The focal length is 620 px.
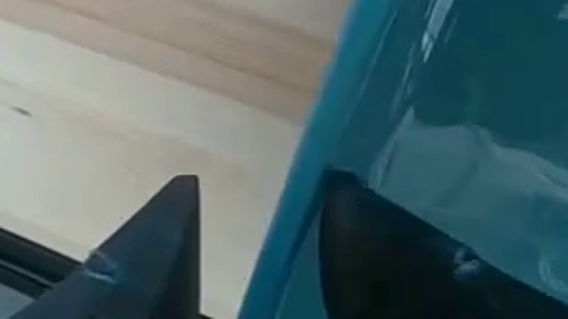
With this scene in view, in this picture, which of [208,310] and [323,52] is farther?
[208,310]

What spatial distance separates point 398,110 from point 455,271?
9.2cm

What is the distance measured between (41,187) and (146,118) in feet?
0.14

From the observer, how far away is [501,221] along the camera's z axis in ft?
0.56

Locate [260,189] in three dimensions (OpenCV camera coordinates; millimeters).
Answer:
(-8, 8, 186)

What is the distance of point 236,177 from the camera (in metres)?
0.18

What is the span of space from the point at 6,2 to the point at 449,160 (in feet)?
0.44

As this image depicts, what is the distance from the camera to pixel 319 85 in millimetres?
173

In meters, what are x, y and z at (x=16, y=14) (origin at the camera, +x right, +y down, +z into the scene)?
(-0.081, -0.044, 0.177)

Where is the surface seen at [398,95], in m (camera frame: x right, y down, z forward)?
(0.028, -0.017, 0.161)

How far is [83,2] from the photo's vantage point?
174 millimetres

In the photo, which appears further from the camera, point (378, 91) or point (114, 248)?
point (378, 91)

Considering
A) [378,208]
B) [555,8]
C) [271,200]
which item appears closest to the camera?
[378,208]

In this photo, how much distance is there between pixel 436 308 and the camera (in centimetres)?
6.7

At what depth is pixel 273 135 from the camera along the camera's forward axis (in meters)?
0.18

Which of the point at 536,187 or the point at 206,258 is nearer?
the point at 536,187

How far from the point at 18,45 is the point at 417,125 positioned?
0.389 feet

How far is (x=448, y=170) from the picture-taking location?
0.548 ft

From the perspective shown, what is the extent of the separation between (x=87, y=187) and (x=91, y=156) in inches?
0.41

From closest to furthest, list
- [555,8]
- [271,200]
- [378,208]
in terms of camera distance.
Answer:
1. [378,208]
2. [555,8]
3. [271,200]

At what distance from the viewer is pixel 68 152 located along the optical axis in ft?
0.62

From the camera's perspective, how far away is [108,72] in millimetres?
180

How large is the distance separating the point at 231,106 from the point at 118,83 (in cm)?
3.5
